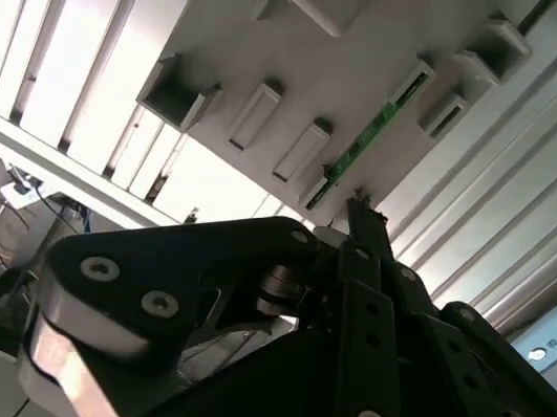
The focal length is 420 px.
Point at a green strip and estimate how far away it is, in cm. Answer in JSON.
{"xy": [389, 110], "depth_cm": 31.1}
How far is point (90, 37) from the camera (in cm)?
30.4
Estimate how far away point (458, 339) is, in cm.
10.0
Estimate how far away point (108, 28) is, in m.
0.302
